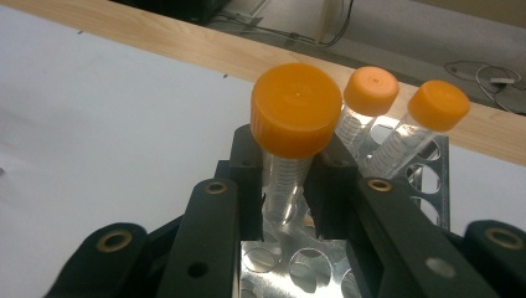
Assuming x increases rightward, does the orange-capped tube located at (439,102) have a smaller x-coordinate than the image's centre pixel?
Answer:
no
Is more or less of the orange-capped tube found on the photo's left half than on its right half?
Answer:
less
